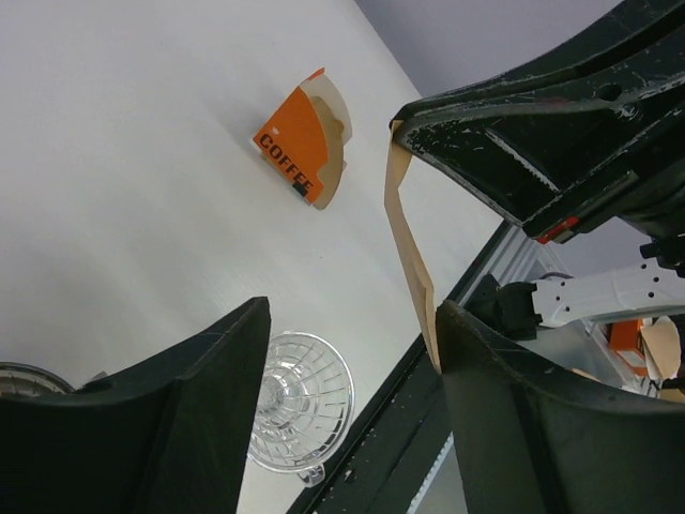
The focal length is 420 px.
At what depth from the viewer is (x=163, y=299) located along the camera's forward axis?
489mm

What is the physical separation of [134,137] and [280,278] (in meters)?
0.257

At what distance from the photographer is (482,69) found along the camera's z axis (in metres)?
0.794

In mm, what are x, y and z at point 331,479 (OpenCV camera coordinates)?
(-22, 288, 541)

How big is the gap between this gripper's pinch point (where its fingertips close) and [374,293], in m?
0.507

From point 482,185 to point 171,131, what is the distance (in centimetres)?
47.9

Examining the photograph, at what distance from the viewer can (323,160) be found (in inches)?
22.07

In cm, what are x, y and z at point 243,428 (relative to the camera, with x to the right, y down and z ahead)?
(-2.9, 4.8, 11.6)

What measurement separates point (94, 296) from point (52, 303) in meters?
0.038

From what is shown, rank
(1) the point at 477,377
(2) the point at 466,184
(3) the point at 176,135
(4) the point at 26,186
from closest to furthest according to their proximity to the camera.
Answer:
(1) the point at 477,377 < (2) the point at 466,184 < (4) the point at 26,186 < (3) the point at 176,135

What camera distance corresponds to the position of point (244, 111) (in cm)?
61.3

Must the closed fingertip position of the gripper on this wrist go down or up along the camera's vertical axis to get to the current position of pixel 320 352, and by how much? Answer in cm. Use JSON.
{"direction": "down", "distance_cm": 6.2}

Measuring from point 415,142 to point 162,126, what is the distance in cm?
47.7

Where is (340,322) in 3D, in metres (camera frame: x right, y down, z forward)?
(-0.010, 0.095, 0.609)

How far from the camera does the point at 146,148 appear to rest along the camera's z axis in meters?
0.523

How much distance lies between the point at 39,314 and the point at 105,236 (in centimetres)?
10.4

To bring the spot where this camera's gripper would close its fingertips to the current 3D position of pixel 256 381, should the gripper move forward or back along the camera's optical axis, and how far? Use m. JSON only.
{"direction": "back", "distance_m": 0.022}

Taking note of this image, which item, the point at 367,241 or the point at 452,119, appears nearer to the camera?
the point at 452,119

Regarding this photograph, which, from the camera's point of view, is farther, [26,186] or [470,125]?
[26,186]

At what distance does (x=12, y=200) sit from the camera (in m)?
0.435

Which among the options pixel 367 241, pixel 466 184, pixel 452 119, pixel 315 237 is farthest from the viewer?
pixel 367 241

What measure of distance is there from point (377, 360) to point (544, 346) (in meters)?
0.414

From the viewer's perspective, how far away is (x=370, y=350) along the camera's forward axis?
625 mm

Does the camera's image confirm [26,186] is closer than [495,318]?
Yes

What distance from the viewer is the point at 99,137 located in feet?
1.628

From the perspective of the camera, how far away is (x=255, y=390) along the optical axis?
126 mm

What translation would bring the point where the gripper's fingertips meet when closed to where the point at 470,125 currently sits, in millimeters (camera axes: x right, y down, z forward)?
(48, -72, 17)
